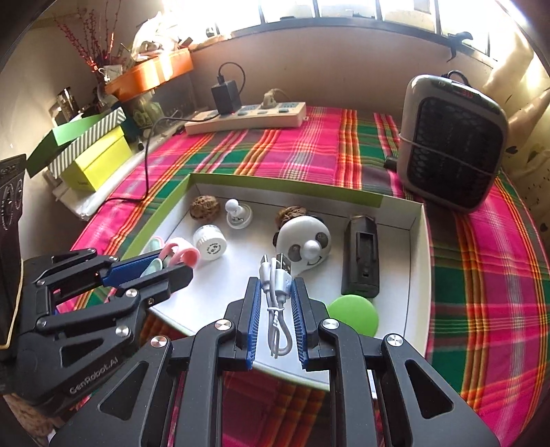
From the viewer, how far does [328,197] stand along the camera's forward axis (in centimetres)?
17.8

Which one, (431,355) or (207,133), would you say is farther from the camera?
(207,133)

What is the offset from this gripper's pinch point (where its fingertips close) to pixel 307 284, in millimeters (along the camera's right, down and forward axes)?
(24, 4, 27)

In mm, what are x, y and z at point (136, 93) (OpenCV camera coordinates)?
(-341, -343, 359)

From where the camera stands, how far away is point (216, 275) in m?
0.17

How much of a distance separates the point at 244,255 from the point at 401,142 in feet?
0.62

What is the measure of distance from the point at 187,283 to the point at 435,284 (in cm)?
19.4

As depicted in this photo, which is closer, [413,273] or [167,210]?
[413,273]

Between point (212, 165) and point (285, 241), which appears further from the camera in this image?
point (212, 165)

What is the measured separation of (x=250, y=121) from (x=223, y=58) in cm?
28.9

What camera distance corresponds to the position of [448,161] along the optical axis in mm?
140

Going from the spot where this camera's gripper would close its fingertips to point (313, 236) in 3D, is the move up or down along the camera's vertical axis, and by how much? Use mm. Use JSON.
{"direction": "up", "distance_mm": 32}

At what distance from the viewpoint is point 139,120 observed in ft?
1.51

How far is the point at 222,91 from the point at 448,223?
1.364ft

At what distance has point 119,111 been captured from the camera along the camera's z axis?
33.3 cm

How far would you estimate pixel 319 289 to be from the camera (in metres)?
0.15

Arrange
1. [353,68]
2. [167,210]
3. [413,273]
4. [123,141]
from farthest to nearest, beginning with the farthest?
[123,141] > [353,68] > [167,210] > [413,273]

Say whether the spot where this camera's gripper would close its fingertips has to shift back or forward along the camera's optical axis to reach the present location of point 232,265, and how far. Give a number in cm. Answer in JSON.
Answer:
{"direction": "forward", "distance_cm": 4.8}

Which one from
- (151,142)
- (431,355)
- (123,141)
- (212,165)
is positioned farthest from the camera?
(151,142)

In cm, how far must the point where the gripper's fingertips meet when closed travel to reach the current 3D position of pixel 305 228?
5.1

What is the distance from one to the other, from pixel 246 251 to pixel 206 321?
6.9cm

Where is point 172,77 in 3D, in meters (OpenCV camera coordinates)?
(-0.259, -0.394, 0.393)

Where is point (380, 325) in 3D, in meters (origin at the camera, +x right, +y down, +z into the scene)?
(0.075, 0.066, 0.125)

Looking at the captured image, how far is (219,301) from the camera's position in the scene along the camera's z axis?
158 millimetres

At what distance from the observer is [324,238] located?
15.7 cm

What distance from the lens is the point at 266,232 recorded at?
193 millimetres

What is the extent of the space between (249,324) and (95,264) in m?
0.12
